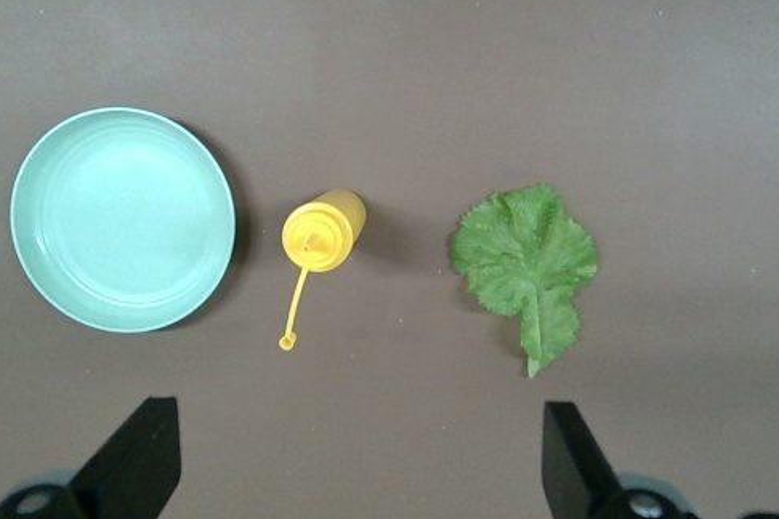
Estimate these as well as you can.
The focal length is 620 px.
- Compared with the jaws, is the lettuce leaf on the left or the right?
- right
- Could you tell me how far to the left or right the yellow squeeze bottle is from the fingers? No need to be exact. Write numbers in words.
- four centimetres left
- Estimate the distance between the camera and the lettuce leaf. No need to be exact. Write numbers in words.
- fifty-five centimetres
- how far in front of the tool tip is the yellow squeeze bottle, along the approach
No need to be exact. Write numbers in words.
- twenty-five centimetres
